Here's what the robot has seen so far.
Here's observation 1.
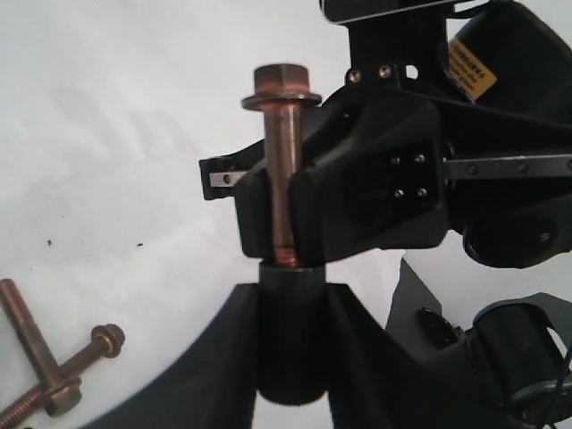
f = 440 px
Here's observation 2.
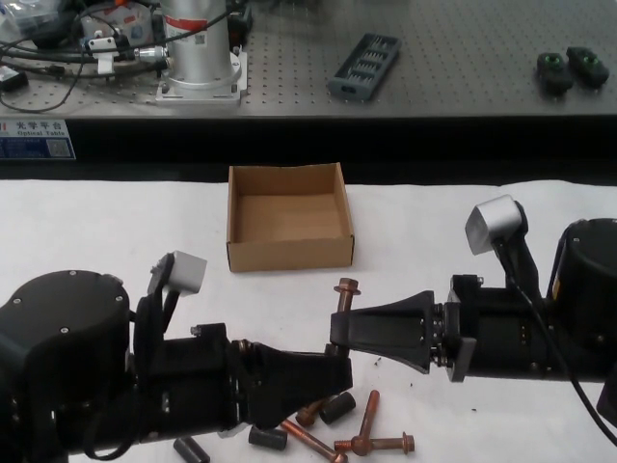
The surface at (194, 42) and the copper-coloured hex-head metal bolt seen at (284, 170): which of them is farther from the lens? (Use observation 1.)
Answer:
surface at (194, 42)
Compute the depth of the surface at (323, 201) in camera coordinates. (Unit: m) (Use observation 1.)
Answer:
0.112
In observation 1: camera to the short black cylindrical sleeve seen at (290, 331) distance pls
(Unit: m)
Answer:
0.102
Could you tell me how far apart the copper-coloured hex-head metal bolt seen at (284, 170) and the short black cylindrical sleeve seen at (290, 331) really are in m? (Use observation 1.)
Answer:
0.038
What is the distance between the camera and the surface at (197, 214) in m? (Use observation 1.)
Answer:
0.375
